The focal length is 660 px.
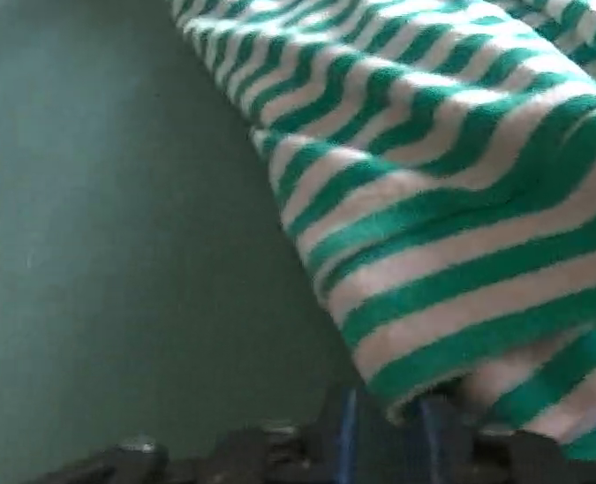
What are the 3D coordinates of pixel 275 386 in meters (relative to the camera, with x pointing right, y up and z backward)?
(-0.008, -0.047, -0.213)

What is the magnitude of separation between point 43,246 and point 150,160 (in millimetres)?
70

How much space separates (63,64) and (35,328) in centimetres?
21.4

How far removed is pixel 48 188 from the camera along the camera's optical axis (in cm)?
34.0

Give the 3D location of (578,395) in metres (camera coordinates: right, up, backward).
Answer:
(0.066, -0.037, -0.145)

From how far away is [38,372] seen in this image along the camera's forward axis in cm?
26.8

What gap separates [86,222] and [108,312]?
60 millimetres

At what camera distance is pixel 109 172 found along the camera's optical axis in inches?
12.63

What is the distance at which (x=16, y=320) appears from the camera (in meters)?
0.294

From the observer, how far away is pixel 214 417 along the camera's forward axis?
21.6 centimetres

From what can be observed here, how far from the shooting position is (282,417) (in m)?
0.204

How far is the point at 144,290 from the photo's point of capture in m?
0.264

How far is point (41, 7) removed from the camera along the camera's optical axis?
51.7cm

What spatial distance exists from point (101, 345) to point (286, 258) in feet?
0.282

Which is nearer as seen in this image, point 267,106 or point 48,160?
point 267,106

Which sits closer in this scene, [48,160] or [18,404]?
[18,404]

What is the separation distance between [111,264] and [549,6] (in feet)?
0.680

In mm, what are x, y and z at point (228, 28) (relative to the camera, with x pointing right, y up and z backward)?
(-36, 104, -312)

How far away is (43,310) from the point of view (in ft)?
0.948

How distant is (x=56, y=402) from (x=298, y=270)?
117 millimetres
